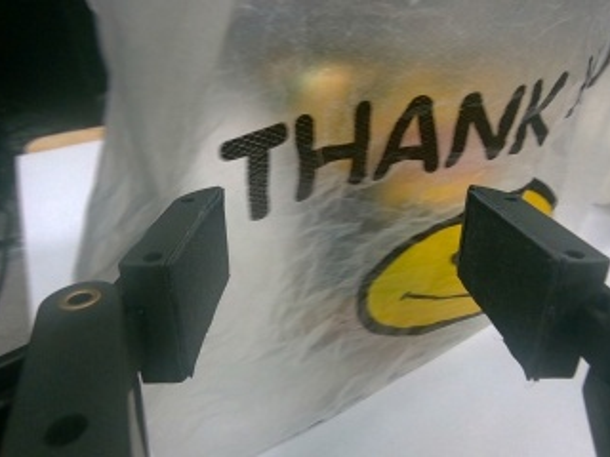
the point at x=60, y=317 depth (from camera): 2.8 in
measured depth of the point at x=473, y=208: 3.9 in
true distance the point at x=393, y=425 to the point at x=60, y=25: 73.8 in
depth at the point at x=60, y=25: 62.1 in
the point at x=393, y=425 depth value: 9.2 in
